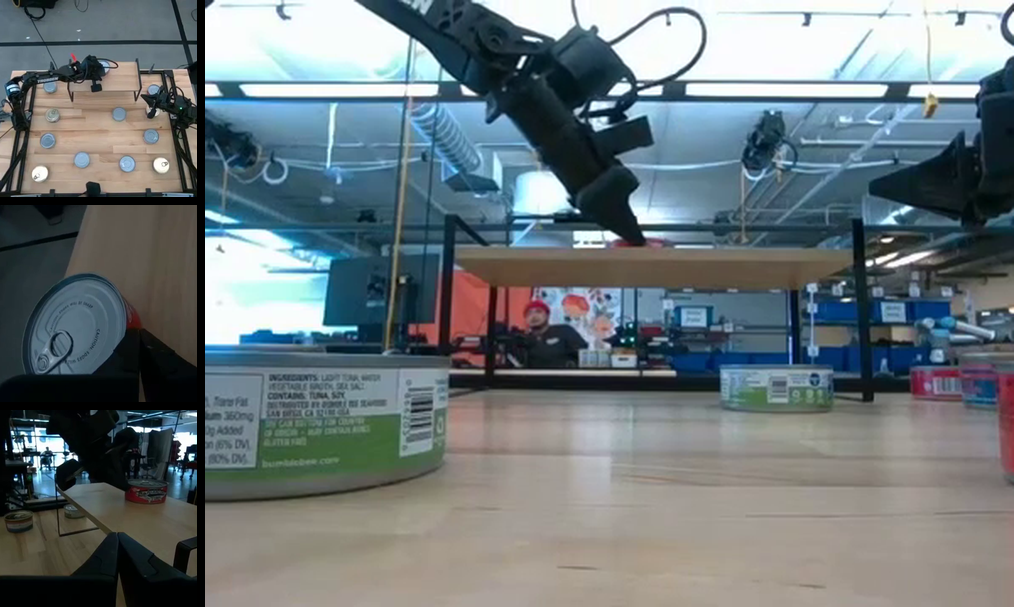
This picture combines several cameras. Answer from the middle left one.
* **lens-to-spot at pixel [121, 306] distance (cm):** 11.1
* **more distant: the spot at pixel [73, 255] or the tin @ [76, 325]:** spot at pixel [73, 255]
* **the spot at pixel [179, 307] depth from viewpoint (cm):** 12.5
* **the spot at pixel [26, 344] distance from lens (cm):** 14.3
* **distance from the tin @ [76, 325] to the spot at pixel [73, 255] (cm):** 11.8
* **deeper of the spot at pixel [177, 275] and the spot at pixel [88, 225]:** spot at pixel [88, 225]
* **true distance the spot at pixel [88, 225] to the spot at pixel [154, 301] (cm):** 13.8
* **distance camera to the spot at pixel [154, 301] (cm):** 13.8
